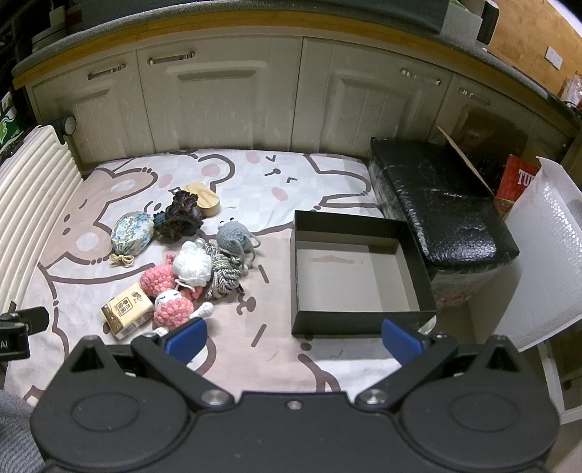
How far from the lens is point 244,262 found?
1.345 feet

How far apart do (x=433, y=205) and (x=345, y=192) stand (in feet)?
0.627

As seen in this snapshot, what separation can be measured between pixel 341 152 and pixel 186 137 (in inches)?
15.27

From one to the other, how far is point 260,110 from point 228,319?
1.468 feet

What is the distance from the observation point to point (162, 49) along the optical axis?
1.258ft

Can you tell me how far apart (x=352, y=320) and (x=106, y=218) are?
0.507m

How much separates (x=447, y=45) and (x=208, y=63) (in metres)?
0.497

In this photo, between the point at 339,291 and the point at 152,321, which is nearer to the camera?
the point at 152,321

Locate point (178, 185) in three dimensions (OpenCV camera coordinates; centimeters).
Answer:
(-25.6, -14.4, 53.1)

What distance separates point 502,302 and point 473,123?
0.462 meters

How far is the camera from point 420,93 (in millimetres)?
502

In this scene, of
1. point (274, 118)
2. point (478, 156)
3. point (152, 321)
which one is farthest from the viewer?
point (478, 156)

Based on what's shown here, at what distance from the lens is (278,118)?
56.2 centimetres

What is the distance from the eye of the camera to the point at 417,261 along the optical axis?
395 millimetres

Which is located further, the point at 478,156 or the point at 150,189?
the point at 478,156

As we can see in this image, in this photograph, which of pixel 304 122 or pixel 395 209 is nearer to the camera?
pixel 395 209

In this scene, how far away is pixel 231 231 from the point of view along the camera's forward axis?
0.393m

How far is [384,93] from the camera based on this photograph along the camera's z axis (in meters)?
0.510

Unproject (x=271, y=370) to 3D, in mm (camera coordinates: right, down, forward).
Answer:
(-32, 152, 321)

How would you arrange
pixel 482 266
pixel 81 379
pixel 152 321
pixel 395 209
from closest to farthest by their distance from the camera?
pixel 81 379, pixel 152 321, pixel 482 266, pixel 395 209

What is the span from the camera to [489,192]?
47.3 cm

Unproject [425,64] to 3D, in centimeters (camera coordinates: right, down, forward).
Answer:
(28.0, -41.0, 43.7)

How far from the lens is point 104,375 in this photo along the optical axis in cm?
5.2
